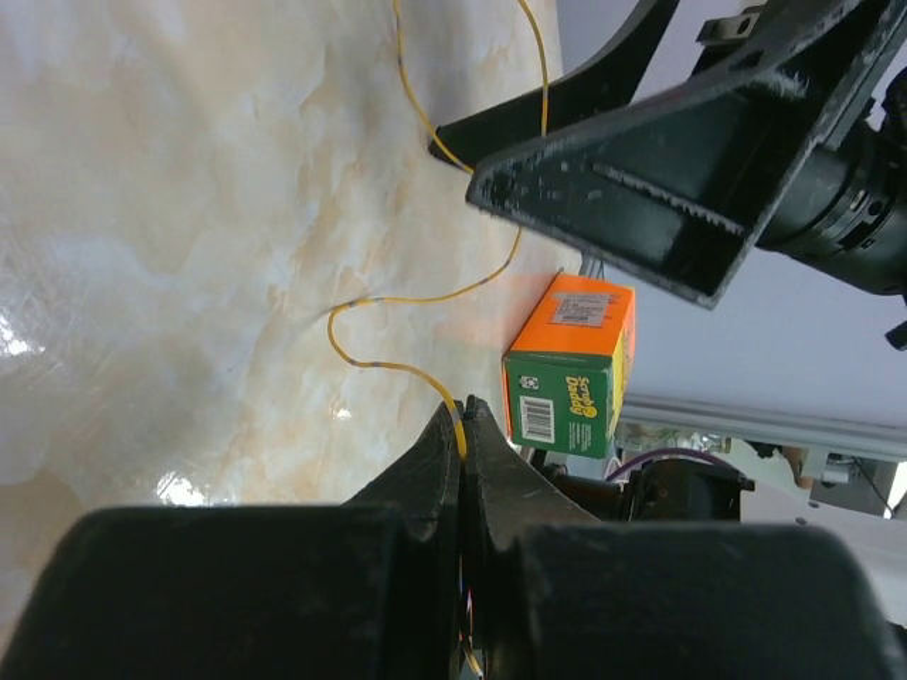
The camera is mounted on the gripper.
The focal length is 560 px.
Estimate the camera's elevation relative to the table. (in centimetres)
11.6 centimetres.
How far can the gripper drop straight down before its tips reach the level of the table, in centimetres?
6.0 centimetres.
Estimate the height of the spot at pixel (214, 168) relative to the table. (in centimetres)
0.0 centimetres.
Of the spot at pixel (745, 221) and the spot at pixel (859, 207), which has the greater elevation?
The spot at pixel (859, 207).
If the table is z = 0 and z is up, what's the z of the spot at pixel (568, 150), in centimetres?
7.8 centimetres.
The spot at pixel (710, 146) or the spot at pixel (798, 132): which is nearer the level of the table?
The spot at pixel (710, 146).
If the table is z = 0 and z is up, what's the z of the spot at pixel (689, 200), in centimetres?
11.0 centimetres.
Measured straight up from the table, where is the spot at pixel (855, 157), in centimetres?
16.2 centimetres.
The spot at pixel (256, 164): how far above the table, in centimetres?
0.0 centimetres.
